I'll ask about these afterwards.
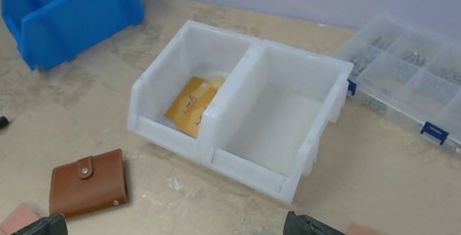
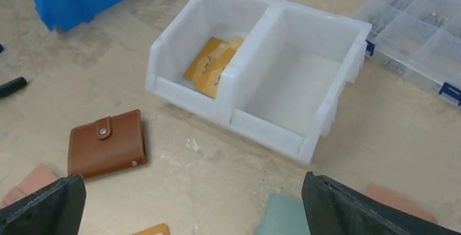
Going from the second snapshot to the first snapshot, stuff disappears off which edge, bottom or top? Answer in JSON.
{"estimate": "bottom"}
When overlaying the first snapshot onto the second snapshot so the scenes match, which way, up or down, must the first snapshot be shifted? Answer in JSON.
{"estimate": "up"}
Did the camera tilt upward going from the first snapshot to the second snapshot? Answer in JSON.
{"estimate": "no"}
